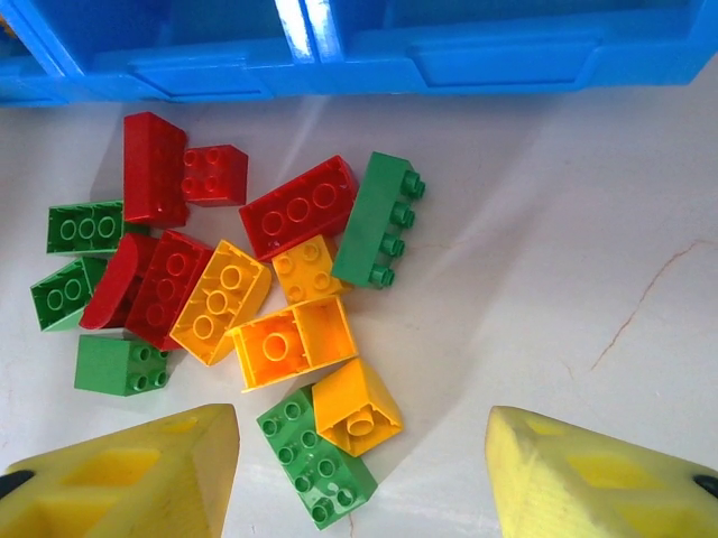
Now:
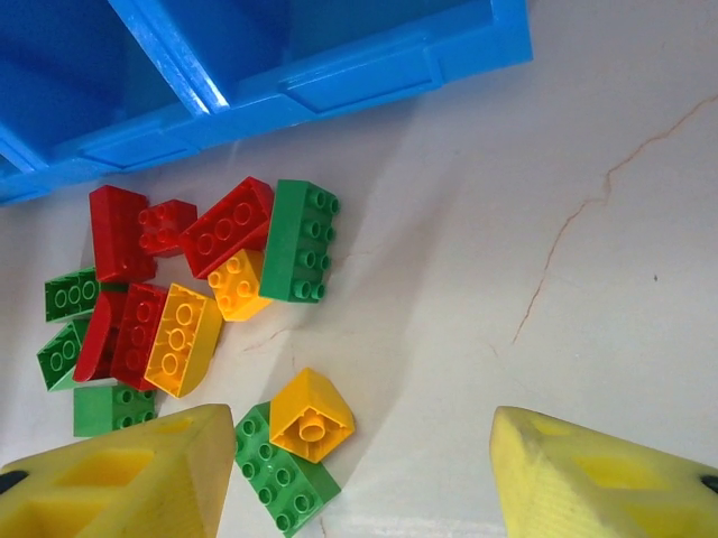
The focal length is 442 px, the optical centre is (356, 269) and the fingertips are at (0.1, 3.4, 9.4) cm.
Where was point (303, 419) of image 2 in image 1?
[356, 413]
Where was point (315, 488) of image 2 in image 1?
[359, 483]
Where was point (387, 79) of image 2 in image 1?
[529, 69]
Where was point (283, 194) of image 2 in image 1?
[375, 171]
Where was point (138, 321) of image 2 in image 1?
[167, 273]
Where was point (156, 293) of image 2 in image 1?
[195, 246]
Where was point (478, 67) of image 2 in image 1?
[631, 79]
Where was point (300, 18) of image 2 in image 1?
out of view
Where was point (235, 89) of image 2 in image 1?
[353, 40]
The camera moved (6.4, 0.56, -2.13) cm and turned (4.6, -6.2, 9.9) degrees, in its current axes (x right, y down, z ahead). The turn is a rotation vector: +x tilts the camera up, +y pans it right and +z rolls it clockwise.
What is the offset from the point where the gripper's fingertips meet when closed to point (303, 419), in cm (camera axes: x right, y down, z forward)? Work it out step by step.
Match in image 1: (356, 413)
Lens distortion: small
Without the rotation = (356, 413) rotated by (-4.6, 6.2, -9.9) degrees = (434, 448)
Disparity in x = 434 − 303 = 131 px
Pixels from centre = 434 − 356 = 78 px
Depth = (focal length × move right − pixels from centre × move ahead) ÷ disparity = (442 × 6.4 − 78 × (-2.13)) ÷ 131 = (2828.8 − (-166.14)) ÷ 131 = 2994.94 ÷ 131 = 22.9 cm
Right of the camera = (x − centre x) × depth ÷ focal length = (303 − 356) × 22.9 ÷ 442 = -2.7 cm
Down from the camera = (y − centre y) × depth ÷ focal length = (419 − 269) × 22.9 ÷ 442 = 7.8 cm
Offset = (right, down, depth) − fingertips = (-2.7, 7.8, 22.9) − (0.1, 3.4, 9.4) = (-2.8, 4.4, 13.5) cm
Is that point where the fingertips would close? no
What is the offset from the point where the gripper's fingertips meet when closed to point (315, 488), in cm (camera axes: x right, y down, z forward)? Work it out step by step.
Match in image 1: (359, 483)
Lens distortion: small
Without the rotation = (359, 483) rotated by (-4.6, 6.2, -9.9) degrees = (450, 523)
Disparity in x = 450 − 315 = 135 px
Pixels from centre = 450 − 356 = 94 px
Depth = (focal length × move right − pixels from centre × move ahead) ÷ disparity = (442 × 6.4 − 94 × (-2.13)) ÷ 135 = (2828.8 − (-200.22)) ÷ 135 = 3029.02 ÷ 135 = 22.4 cm
Right of the camera = (x − centre x) × depth ÷ focal length = (315 − 356) × 22.4 ÷ 442 = -2.1 cm
Down from the camera = (y − centre y) × depth ÷ focal length = (488 − 269) × 22.4 ÷ 442 = 11.1 cm
Offset = (right, down, depth) − fingertips = (-2.1, 11.1, 22.4) − (0.1, 3.4, 9.4) = (-2.2, 7.7, 13.0) cm
Is that point where the fingertips would close? no
